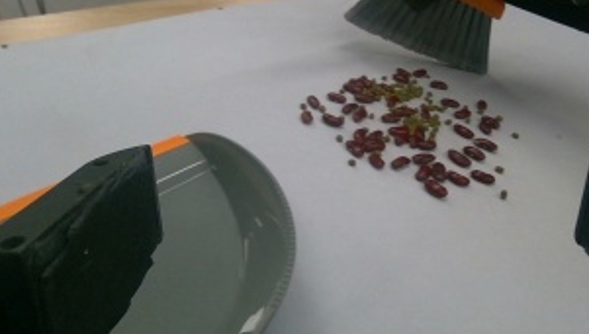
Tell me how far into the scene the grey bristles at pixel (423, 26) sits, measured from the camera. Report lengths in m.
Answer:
Depth: 0.379 metres.
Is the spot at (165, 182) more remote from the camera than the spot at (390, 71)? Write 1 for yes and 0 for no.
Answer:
0
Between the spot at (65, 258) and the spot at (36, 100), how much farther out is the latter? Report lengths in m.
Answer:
0.233 metres.
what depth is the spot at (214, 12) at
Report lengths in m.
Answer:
Looks like 0.449 metres.
